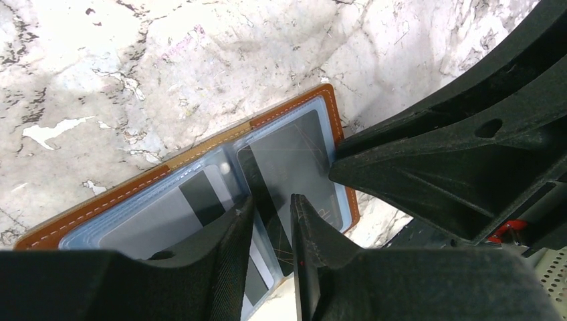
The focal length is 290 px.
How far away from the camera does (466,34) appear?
0.248 meters

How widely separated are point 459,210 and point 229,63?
13.6cm

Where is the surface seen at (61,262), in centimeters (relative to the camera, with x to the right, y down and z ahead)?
(-2.6, 1.1, 3.3)

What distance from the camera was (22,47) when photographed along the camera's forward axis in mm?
93

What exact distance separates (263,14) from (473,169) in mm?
122

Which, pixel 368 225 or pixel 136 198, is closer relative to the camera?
pixel 136 198

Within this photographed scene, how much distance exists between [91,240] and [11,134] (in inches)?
1.80

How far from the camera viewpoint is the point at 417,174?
14.2cm

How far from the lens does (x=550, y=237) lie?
0.122m

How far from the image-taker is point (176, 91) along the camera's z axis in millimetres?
123

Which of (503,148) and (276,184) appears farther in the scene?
(276,184)

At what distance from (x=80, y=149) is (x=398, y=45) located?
0.643ft

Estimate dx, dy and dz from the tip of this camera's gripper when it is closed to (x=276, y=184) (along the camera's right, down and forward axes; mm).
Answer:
(2, -7, 8)

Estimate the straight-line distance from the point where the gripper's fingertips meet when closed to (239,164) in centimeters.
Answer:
2.5

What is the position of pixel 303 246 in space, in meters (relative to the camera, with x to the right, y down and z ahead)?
(0.005, 0.024, 0.083)

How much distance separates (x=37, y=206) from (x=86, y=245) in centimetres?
2.2

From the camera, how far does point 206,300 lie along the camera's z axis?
2.39 inches

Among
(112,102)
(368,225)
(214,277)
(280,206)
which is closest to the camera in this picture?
(214,277)

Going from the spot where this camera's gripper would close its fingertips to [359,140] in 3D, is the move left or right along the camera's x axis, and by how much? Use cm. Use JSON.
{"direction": "right", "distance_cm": 4.9}

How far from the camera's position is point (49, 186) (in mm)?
105

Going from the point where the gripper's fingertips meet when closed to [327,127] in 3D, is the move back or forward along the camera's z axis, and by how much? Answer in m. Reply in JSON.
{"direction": "forward", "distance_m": 0.023}

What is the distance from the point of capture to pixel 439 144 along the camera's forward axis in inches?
4.84

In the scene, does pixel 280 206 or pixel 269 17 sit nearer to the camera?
pixel 269 17

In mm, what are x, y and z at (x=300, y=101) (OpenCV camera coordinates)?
(8, -34, 158)

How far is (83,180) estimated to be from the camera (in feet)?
0.363

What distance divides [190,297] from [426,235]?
288 mm

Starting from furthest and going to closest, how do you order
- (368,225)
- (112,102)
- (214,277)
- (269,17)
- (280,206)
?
(368,225), (280,206), (269,17), (112,102), (214,277)
